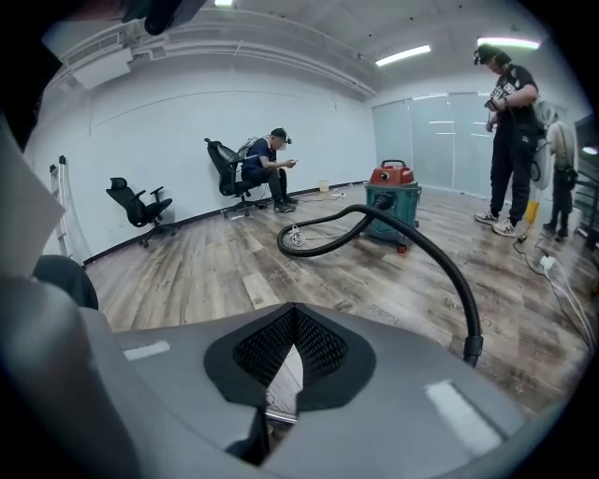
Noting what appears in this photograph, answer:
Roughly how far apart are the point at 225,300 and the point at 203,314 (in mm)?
102

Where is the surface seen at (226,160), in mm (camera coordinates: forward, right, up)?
(1742, -1018, 1048)

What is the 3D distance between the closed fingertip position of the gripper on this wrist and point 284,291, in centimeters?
46.8

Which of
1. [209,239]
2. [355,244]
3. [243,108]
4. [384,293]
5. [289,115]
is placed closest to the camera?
[384,293]

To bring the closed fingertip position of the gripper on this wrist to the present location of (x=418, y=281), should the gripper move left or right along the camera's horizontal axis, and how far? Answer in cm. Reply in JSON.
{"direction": "right", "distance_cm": 49.8}

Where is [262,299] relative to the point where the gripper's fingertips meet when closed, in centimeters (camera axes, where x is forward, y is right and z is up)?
(40.2, -13.0, -19.8)

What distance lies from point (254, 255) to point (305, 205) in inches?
51.65

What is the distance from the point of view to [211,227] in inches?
61.20

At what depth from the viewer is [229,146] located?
2022 mm

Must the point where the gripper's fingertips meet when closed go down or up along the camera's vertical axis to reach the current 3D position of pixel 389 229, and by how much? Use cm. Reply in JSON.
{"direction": "up", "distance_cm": 8.0}

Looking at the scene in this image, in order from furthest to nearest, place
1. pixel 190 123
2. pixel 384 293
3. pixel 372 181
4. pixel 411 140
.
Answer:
pixel 411 140, pixel 190 123, pixel 372 181, pixel 384 293

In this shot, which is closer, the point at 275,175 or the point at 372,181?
the point at 372,181

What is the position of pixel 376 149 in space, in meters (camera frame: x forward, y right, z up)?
(3.741, 2.470, 2.697)

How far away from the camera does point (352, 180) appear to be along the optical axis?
375.7 centimetres

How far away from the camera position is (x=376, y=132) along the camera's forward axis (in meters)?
3.493

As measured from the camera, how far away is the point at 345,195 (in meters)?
2.305

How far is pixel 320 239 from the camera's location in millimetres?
927

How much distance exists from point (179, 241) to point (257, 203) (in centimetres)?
134.4

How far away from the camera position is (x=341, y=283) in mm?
542

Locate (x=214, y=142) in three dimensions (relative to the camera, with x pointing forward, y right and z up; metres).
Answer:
(1.693, -1.227, 1.355)

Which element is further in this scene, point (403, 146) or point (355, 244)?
point (403, 146)

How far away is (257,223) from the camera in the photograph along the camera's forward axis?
1.449 m

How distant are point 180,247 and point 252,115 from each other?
245.0 centimetres

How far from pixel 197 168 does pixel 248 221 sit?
140.4 cm

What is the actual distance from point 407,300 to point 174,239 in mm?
2056

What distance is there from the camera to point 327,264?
0.670 meters

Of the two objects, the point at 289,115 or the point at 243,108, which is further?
the point at 289,115
